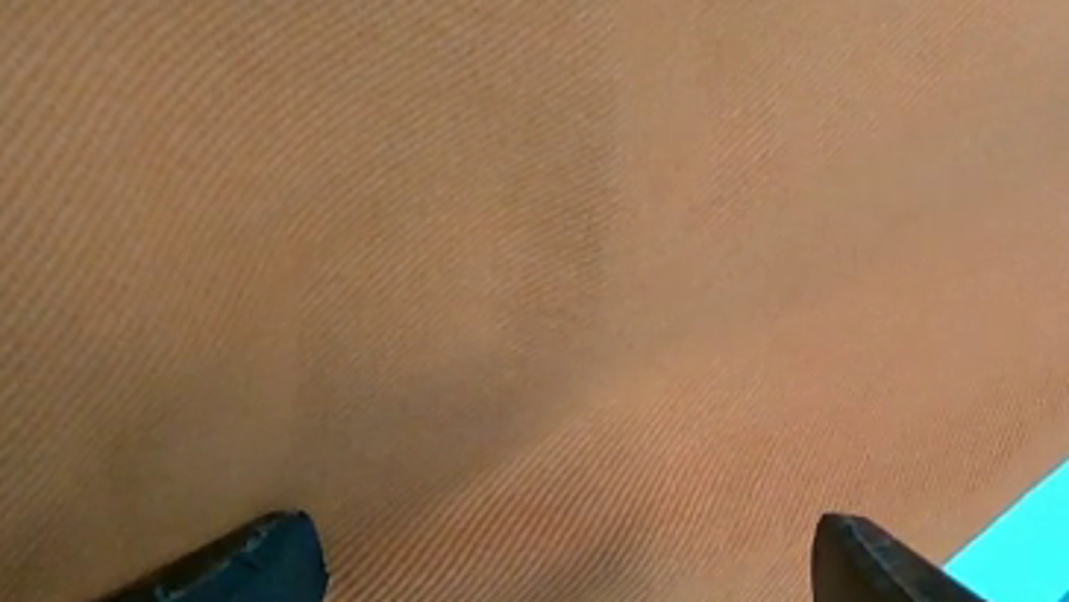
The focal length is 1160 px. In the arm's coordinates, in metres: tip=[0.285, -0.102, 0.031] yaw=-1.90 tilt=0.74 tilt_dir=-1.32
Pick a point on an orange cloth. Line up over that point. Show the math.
Orange cloth: pixel (547, 142)
Going straight down, the gripper lands at: (501, 502)
Error right in the image ≈ 0.009 m
Error up in the image ≈ 0.048 m
Image right, in the arm's axes = (cos(yaw), sin(yaw)) = (cos(-1.90), sin(-1.90)) = (-0.323, -0.946)
Image up, in the arm's axes = (-sin(yaw), cos(yaw)) = (0.946, -0.323)
Move = error right · image right + error up · image up = 0.009 · (-0.323, -0.946) + 0.048 · (0.946, -0.323) = (0.043, -0.024) m
Goal = tip + move = (0.285, -0.102) + (0.043, -0.024) = (0.328, -0.126) m
Length of the move = √(0.043² + (-0.024)²) = 0.049 m
Lined up already (within 0.02 m)? 0.049 ≥ 0.02, so no
